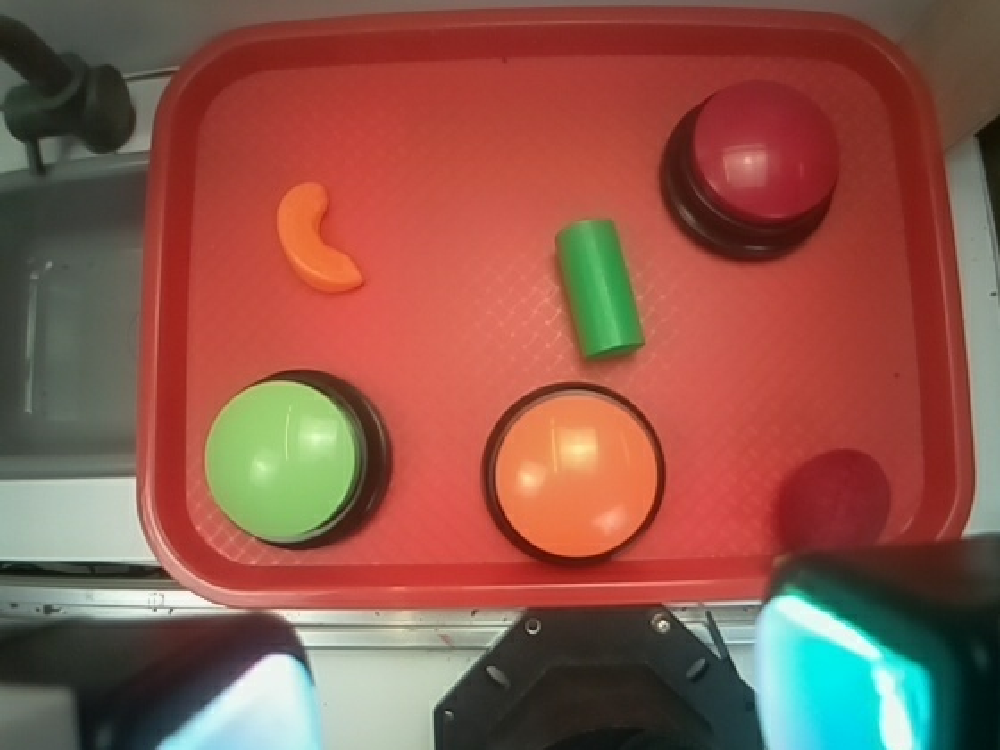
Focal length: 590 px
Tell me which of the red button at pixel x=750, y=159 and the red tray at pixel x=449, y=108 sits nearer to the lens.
red button
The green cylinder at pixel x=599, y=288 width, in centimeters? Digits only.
3.2
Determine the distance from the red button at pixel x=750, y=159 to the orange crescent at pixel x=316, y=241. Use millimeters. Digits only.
226
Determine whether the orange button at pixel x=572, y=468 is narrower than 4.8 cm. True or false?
false
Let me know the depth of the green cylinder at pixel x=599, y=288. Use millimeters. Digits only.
293
